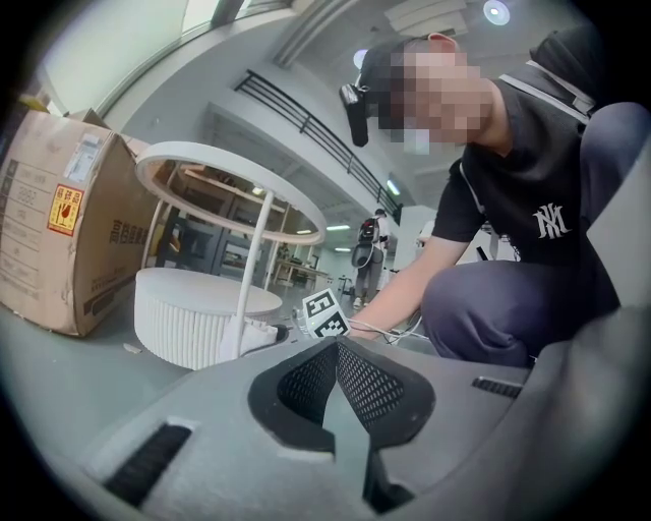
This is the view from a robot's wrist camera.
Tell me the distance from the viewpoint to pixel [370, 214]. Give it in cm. Depth: 456.8 centimeters.
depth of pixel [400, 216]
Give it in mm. The depth is 6245 millimeters.
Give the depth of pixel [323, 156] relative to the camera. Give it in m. Depth: 3.071 meters.
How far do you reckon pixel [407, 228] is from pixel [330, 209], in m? Roughly 3.215 meters in a straight line.
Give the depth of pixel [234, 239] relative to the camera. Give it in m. Estimated at 1.082 meters.
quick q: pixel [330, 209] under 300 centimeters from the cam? No.
